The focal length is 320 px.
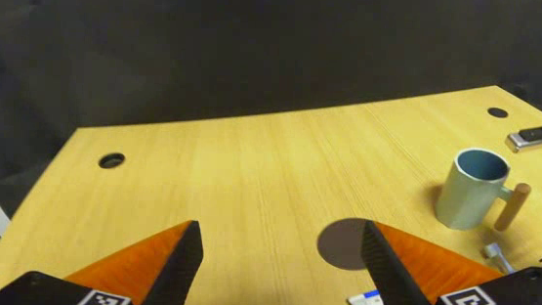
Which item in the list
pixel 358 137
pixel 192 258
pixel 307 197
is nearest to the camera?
pixel 192 258

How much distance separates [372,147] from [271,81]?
233 millimetres

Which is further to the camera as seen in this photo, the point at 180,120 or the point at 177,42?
the point at 180,120

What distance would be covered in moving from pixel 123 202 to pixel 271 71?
0.37m

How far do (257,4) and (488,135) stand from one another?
515 mm

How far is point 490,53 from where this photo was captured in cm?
56.4

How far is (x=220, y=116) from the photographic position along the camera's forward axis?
0.62 metres

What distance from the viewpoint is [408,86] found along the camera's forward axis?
2.003 feet

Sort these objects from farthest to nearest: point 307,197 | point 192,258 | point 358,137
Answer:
1. point 358,137
2. point 307,197
3. point 192,258

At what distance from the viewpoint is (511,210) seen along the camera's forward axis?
0.957ft

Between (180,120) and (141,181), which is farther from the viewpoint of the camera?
(180,120)

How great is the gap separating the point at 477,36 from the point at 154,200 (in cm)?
73.3

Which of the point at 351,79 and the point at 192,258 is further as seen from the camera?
the point at 351,79

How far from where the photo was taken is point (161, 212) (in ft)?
1.35

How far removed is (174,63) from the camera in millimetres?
523

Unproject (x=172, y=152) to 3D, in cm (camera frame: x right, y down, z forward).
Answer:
(-17.4, 0.6, 53.1)

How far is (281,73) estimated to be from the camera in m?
0.56

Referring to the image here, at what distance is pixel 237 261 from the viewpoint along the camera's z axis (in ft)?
1.12

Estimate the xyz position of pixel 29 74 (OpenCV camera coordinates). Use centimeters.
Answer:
(-51.9, -15.0, 49.5)

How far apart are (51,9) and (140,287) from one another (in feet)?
1.95

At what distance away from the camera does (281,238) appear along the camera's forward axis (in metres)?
0.37

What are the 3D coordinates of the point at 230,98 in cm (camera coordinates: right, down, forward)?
(-7.8, -11.8, 58.9)

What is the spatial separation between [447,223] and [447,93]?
443 millimetres
